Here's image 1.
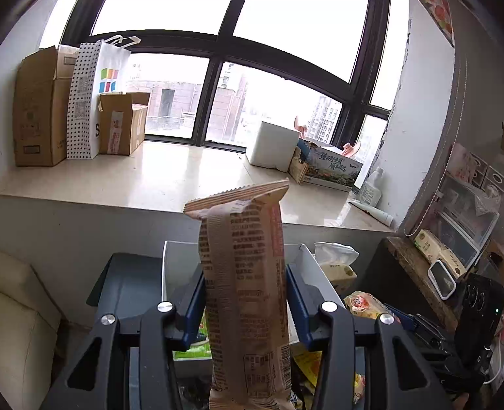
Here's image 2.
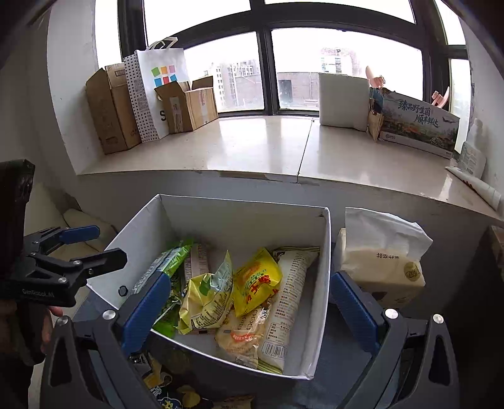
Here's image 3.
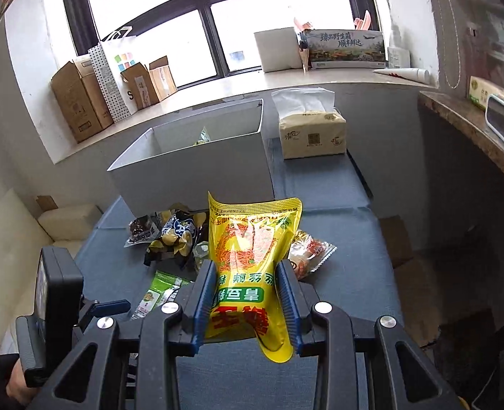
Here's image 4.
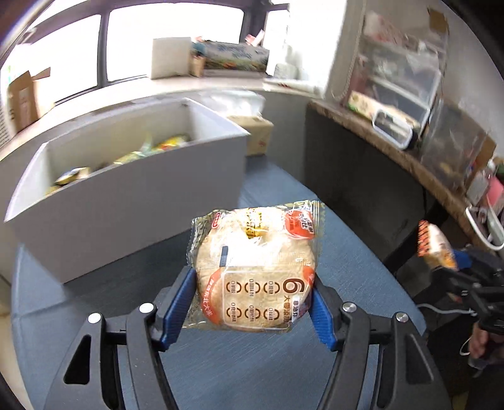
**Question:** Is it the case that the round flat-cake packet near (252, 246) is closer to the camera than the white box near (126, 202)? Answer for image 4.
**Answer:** Yes

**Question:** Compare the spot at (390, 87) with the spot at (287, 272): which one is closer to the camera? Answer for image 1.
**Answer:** The spot at (287, 272)

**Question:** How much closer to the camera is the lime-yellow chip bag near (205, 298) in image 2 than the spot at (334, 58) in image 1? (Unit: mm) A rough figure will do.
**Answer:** 563 millimeters

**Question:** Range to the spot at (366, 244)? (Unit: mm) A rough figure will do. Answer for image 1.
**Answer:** 607 millimeters

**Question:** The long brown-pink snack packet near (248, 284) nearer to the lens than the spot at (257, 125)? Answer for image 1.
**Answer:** Yes

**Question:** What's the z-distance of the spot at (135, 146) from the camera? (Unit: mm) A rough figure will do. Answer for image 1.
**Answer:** 642 millimeters

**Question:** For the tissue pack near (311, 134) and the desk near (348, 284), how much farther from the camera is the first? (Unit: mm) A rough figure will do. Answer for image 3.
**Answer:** 182 millimeters

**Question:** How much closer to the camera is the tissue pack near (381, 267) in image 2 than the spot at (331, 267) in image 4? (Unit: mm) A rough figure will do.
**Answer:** 39 millimeters

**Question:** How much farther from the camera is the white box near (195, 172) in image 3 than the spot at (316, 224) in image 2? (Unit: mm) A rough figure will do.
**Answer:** 72 millimeters

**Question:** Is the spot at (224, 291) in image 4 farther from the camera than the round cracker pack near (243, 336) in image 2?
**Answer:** No

